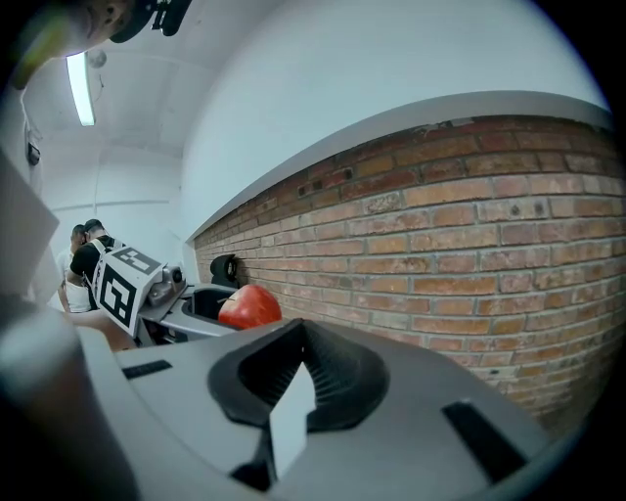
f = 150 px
In this image, which is closer: the point at 173,278 or the point at 396,144?

the point at 173,278

How far does the camera sit from the point at 191,297?

16.7 cm

Estimate, in the real 3D scene, the distance from the point at 396,144 to the point at 216,339.

50.8 cm

hey which is further back, the point at 181,217 or the point at 216,339

the point at 181,217

